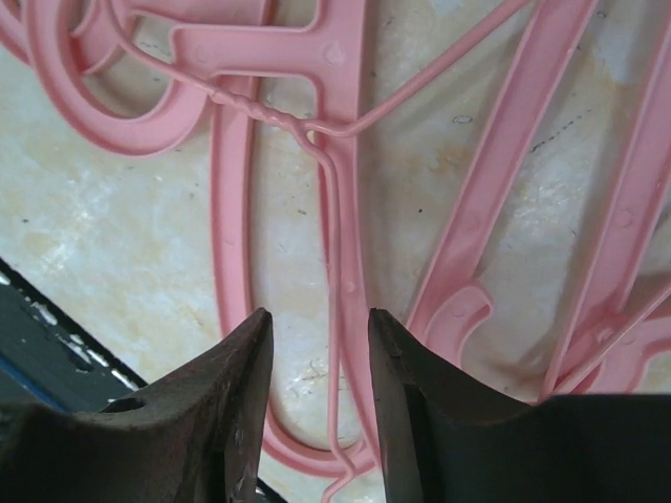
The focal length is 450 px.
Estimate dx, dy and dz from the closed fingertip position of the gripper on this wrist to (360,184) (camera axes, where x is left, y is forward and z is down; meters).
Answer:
(-0.014, 0.028, -0.047)

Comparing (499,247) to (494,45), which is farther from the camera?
(499,247)

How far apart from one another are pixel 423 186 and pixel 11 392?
11.48 inches

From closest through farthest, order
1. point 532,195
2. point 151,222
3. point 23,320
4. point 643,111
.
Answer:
point 643,111
point 532,195
point 151,222
point 23,320

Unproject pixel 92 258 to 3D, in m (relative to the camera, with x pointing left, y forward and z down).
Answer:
(0.124, 0.230, 0.004)

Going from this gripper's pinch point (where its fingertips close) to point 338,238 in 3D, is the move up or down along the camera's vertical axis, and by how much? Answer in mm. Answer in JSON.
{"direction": "up", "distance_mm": 27}

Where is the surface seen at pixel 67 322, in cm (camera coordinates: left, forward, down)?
(15.3, 25.6, 4.0)

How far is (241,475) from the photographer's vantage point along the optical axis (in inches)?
3.65

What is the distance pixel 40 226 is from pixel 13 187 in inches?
0.90

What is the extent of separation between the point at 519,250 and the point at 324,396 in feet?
0.391

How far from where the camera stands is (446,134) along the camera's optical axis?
0.161m

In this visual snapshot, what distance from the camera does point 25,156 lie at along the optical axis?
21.5 centimetres

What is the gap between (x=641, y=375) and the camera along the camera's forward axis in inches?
6.94

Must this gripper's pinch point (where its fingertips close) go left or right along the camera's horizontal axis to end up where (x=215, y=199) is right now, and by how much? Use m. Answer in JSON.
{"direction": "left", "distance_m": 0.046}

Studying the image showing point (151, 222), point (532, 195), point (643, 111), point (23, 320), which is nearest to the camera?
point (643, 111)

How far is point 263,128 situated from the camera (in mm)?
175

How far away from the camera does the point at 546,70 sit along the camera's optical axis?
14.1cm

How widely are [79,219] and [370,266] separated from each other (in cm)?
14.6

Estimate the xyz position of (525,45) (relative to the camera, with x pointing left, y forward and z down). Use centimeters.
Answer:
(-5.9, 14.0, -6.4)

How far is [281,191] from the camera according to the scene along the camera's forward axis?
18.6 cm

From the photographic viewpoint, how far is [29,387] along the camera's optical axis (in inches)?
11.08

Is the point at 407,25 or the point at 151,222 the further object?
the point at 151,222

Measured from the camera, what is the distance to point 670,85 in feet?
0.453

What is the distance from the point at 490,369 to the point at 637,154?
3.99 inches

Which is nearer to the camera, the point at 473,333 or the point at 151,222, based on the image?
the point at 473,333

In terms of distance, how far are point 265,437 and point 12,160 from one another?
18.9 cm

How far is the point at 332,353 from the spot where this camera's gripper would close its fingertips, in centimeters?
6.7
